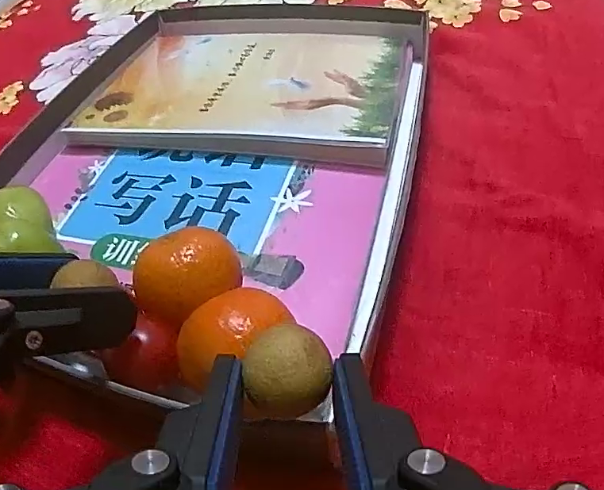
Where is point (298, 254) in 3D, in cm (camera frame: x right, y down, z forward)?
(-0.2, 0.4, 20.9)

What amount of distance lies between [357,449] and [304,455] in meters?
0.067

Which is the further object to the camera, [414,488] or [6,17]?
[6,17]

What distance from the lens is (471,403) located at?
153 millimetres

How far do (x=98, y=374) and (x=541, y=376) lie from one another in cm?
15.6

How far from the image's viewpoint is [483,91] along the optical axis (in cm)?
27.3

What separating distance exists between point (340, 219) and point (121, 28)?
32.2 cm

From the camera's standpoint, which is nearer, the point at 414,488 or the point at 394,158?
the point at 414,488

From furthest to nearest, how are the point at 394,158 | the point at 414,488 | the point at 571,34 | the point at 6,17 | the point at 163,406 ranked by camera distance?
the point at 6,17 > the point at 571,34 > the point at 394,158 > the point at 163,406 > the point at 414,488

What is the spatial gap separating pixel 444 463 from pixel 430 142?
0.197 meters

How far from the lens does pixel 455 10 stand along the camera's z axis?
0.345 metres

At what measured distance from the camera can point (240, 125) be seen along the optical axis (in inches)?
10.15

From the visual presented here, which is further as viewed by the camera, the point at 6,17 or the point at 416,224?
the point at 6,17

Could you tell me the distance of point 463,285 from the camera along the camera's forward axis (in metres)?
0.186

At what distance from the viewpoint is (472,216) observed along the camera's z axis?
20.8 centimetres

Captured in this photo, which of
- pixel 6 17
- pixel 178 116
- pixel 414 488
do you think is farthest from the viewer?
pixel 6 17

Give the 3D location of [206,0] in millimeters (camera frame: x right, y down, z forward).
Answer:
(-90, -235, 420)

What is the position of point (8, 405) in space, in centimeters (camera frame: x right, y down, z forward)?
(-12.3, 6.8, 17.0)

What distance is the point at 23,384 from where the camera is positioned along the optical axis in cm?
17.6

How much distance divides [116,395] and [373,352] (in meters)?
0.086

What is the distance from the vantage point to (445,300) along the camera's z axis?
183 millimetres

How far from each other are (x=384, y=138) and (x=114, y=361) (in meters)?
0.162

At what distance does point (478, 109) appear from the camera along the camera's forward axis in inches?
10.26
